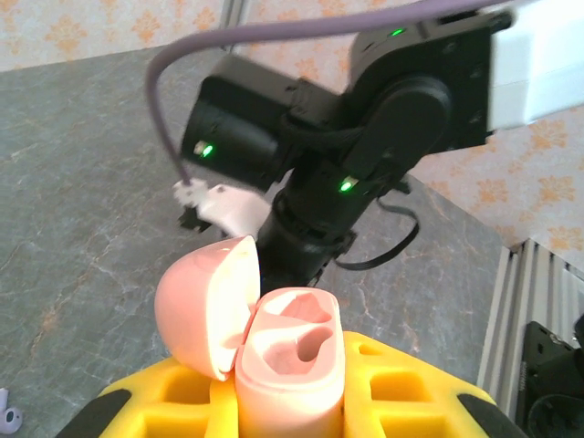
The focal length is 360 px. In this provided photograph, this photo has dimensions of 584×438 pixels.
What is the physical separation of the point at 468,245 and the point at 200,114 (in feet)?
1.675

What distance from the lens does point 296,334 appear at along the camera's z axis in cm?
7.5

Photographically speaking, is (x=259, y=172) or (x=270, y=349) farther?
(x=259, y=172)

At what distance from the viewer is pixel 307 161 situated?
0.218 m

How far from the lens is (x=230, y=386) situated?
6.4cm

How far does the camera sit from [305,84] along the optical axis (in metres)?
0.217

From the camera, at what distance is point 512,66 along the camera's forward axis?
15.4 centimetres

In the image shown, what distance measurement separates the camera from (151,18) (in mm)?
620

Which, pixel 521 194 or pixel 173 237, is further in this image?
pixel 521 194

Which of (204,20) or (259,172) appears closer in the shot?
(259,172)

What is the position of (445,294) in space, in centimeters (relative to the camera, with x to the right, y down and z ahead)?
(20.9, 9.9, 47.3)

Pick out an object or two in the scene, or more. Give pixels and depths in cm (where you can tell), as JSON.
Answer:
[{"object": "pale pink charging case", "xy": [292, 365], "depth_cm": 7.2}, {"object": "lilac earbud", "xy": [8, 418]}]

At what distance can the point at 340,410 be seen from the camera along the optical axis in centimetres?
6.2

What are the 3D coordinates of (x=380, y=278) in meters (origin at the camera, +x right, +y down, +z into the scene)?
(0.118, 0.074, 0.452)

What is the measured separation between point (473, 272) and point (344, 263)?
22.0 cm

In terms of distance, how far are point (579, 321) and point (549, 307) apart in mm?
189

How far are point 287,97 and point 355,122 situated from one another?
4.3cm

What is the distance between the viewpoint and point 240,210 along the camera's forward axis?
0.302 m
